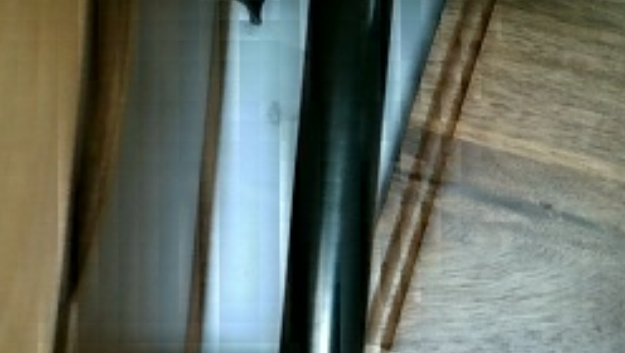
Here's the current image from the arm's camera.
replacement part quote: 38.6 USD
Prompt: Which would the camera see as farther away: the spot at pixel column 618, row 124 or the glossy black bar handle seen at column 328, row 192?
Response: spot at pixel column 618, row 124

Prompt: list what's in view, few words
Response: grooved wooden board, glossy black bar, tan wood-like panel, pale background

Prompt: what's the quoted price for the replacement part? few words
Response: 38.6 USD

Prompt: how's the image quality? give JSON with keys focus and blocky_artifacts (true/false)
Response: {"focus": "soft", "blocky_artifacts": true}

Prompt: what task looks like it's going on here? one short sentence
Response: No clear task can be made out from this close-up view.

